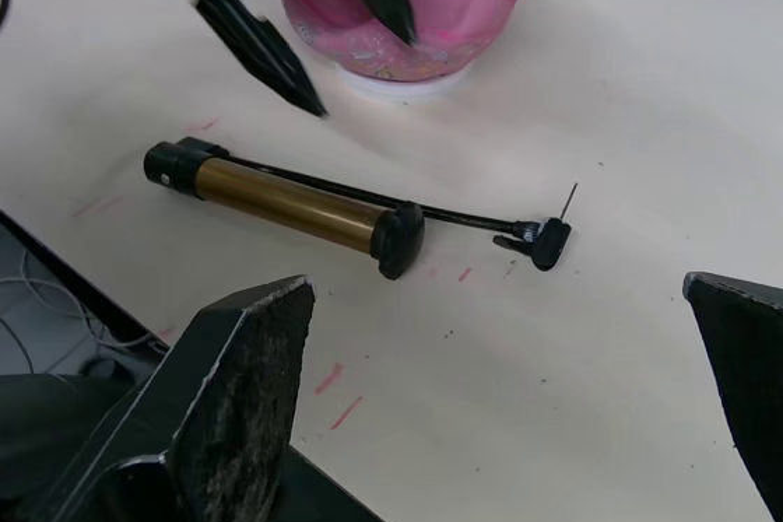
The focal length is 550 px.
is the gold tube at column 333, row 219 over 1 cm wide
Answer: Yes.
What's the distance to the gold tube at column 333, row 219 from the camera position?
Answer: Approximately 0.307 m.
